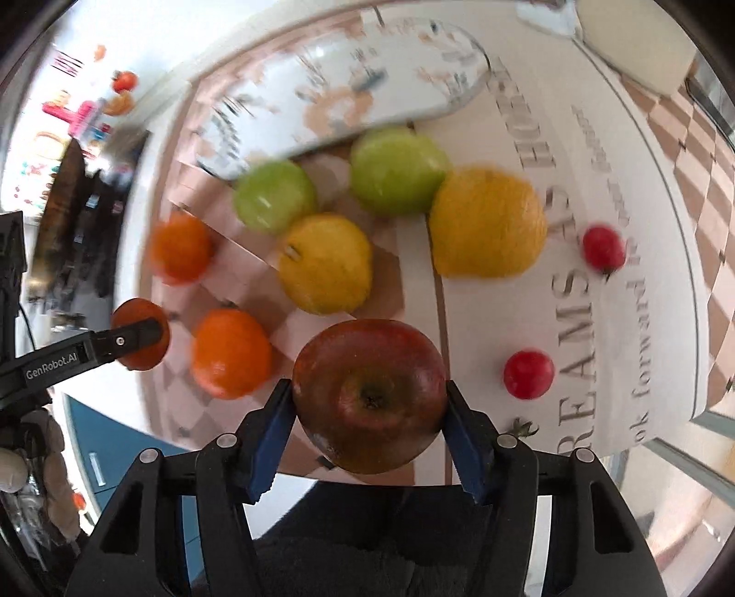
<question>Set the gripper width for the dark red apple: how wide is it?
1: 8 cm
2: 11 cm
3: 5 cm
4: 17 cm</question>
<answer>3</answer>
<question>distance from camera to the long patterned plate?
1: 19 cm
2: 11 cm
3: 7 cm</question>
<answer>1</answer>
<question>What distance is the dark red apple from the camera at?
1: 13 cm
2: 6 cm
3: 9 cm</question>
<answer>3</answer>
